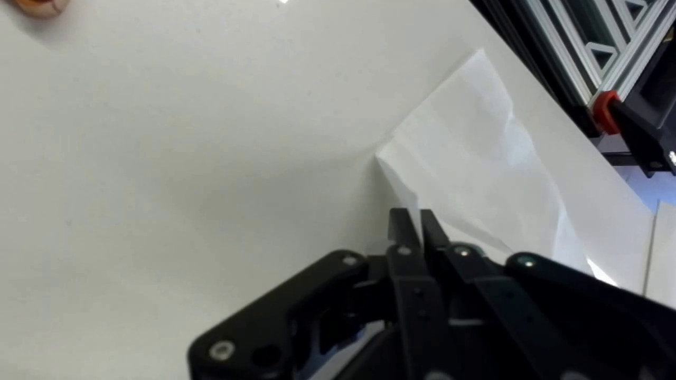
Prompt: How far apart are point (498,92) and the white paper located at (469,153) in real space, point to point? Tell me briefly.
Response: approx 4.2 centimetres

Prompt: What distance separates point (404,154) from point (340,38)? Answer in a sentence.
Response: It comes to 6.4 centimetres.

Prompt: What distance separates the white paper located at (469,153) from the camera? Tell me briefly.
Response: About 21.4 centimetres.

